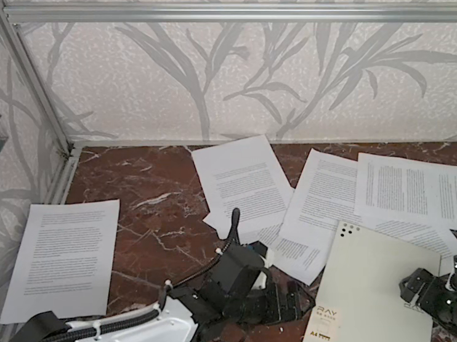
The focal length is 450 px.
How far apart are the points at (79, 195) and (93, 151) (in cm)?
15.1
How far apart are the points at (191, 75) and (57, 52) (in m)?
0.309
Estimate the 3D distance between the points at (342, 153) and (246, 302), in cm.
61.2
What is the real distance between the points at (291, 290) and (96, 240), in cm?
51.4
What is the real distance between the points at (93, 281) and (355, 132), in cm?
76.8
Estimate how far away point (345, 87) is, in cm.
115.4
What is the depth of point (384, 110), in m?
1.206
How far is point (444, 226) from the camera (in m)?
1.085
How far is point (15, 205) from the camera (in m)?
1.048
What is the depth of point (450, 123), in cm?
124.8
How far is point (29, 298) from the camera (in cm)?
95.1
